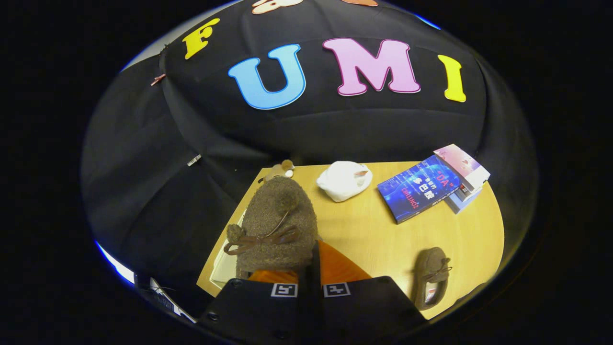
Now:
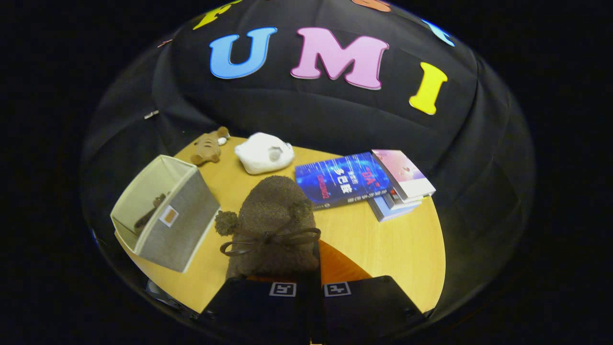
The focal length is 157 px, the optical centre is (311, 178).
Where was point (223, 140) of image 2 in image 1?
[290, 172]
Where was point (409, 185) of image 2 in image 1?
[472, 177]
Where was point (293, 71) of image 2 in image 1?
[340, 89]
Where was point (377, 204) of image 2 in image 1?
[452, 200]
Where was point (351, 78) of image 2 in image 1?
[394, 86]
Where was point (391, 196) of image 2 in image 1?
[461, 191]
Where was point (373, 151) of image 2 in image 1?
[436, 152]
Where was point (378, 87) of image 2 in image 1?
[418, 89]
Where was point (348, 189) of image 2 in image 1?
[431, 194]
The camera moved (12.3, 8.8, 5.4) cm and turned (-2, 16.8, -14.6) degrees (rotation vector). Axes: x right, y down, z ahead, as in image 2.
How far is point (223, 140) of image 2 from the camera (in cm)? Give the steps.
Same point in image 1: (290, 172)
Lens distortion: too large to triangulate
Depth by eye ≈ 63.0 cm
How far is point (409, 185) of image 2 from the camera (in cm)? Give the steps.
Same point in image 1: (472, 177)
Lens distortion: too large to triangulate
Depth by eye ≈ 40.9 cm
